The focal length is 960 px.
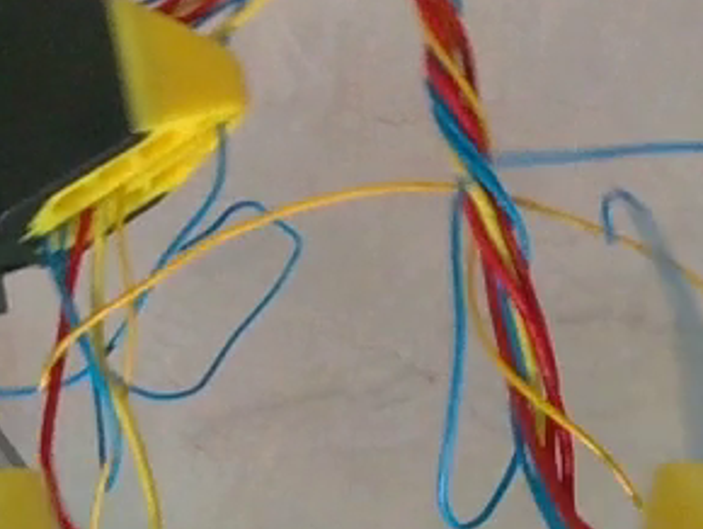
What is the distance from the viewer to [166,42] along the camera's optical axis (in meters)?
0.22

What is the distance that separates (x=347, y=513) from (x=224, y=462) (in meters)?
0.07

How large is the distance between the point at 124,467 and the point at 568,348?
219 mm

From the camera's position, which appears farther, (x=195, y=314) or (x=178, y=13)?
(x=195, y=314)

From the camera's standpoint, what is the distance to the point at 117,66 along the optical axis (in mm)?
211

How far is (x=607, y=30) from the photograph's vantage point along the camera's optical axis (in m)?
0.34

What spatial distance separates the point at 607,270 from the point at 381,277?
93 millimetres

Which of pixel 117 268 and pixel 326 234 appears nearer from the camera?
pixel 326 234

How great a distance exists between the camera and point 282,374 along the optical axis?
39.3cm

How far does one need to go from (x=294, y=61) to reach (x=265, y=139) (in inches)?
1.56

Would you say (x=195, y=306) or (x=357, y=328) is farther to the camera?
(x=195, y=306)

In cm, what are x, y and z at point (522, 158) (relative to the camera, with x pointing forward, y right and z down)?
(34.6, 6.2, -3.9)

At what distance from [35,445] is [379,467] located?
218mm

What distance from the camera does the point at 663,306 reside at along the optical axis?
0.30 meters

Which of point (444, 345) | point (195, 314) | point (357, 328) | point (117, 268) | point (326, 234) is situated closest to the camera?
point (444, 345)

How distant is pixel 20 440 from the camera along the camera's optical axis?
0.50m

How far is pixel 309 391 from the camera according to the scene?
38.1cm

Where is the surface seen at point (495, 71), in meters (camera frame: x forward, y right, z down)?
(0.364, 0.056, -0.075)

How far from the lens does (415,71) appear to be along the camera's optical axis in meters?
0.39

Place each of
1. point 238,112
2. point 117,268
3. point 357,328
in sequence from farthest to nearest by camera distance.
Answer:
point 117,268 > point 357,328 > point 238,112

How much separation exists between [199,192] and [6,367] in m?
0.16

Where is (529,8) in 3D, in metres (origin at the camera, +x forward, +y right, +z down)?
(0.361, 0.069, -0.099)

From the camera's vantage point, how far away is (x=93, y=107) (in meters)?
0.21
